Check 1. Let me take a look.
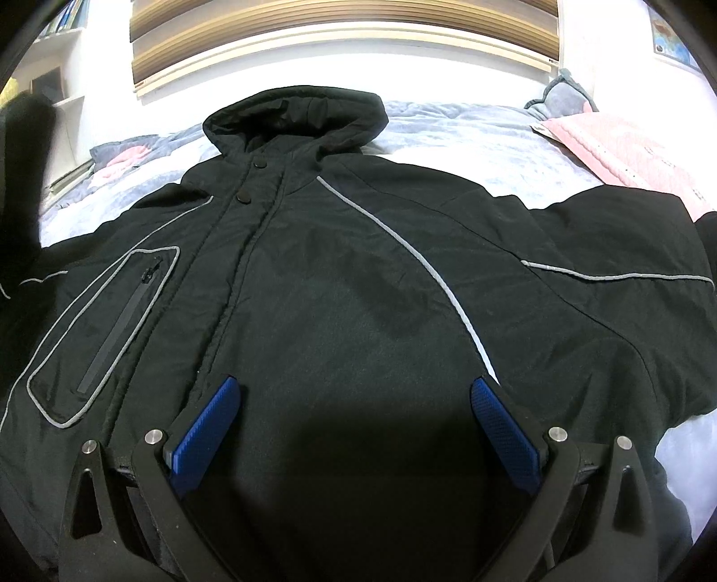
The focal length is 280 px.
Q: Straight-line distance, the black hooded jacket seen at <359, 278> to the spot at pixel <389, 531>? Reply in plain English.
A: As the crow flies, the black hooded jacket seen at <359, 278> to the spot at pixel <389, 531> is 12.5 cm.
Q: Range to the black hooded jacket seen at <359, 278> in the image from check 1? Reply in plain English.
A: The black hooded jacket seen at <359, 278> in the image from check 1 sits 15.3 cm from the camera.
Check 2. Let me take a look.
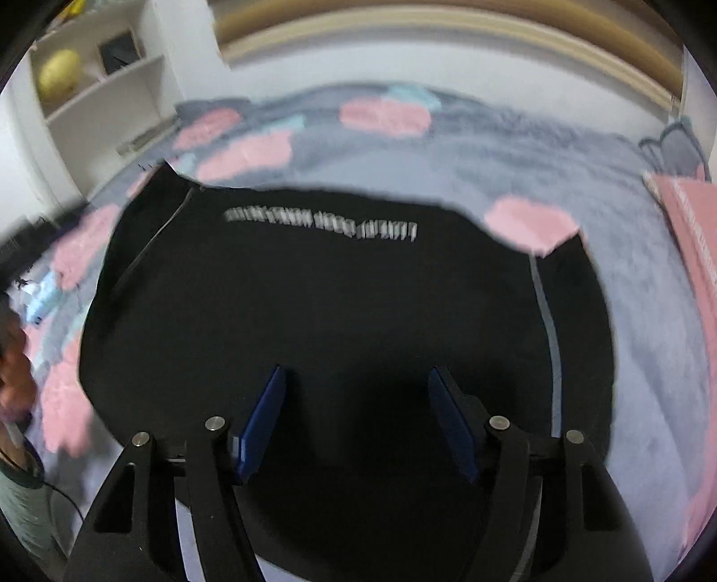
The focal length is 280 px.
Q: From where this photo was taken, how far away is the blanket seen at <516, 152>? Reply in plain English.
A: The photo places the blanket seen at <516, 152> at a depth of 40.3 cm.
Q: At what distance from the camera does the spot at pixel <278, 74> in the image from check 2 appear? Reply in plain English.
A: The z-distance from the camera to the spot at pixel <278, 74> in the image from check 2 is 64.1 cm.
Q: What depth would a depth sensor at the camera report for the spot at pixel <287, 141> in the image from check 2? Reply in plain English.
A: The photo places the spot at pixel <287, 141> in the image from check 2 at a depth of 50.2 cm.
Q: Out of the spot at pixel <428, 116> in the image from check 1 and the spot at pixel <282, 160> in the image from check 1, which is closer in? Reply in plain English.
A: For the spot at pixel <428, 116> in the image from check 1 versus the spot at pixel <282, 160> in the image from check 1, closer to the camera is the spot at pixel <282, 160> in the image from check 1.
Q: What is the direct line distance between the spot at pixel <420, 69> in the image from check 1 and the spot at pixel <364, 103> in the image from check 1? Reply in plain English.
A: The distance separating the spot at pixel <420, 69> in the image from check 1 and the spot at pixel <364, 103> in the image from check 1 is roughly 50.3 cm.
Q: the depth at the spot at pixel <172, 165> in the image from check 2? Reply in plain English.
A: Looking through the camera, the spot at pixel <172, 165> in the image from check 2 is about 59.3 cm away.
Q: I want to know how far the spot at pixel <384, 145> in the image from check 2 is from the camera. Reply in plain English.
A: The camera sees the spot at pixel <384, 145> in the image from check 2 at a depth of 45.4 cm.
